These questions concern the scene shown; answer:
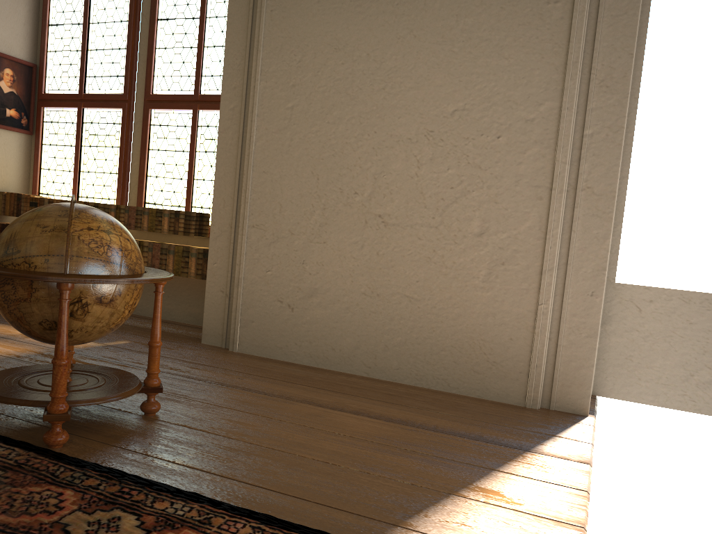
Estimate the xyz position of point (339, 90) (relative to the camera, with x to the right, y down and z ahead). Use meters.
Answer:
(-0.16, -1.83, 5.99)

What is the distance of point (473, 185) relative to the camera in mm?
5528

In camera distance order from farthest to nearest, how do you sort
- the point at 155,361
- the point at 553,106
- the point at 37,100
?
the point at 37,100
the point at 553,106
the point at 155,361

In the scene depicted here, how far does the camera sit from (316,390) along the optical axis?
17.4 ft

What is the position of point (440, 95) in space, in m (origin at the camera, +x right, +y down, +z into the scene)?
(0.77, -1.67, 5.62)

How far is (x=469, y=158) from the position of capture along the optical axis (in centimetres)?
553

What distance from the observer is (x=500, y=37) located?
5400 millimetres

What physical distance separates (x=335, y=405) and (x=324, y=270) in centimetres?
165

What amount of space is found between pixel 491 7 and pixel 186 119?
4.17 metres

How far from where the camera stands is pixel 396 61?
576 cm

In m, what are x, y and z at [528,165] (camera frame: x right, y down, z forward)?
(1.50, -0.99, 5.34)

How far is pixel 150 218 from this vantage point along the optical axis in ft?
24.1

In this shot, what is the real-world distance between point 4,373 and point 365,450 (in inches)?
95.1

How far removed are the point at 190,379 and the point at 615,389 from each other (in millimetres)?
4047

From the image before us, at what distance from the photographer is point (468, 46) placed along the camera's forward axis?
5508 millimetres

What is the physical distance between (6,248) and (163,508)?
182 centimetres

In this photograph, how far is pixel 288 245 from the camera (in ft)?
20.5

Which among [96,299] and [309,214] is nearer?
[96,299]

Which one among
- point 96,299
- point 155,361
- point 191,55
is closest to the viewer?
point 96,299

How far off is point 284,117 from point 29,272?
342cm

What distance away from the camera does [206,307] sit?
22.2ft

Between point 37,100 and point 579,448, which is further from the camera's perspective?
point 37,100

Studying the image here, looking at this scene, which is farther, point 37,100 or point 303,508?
point 37,100
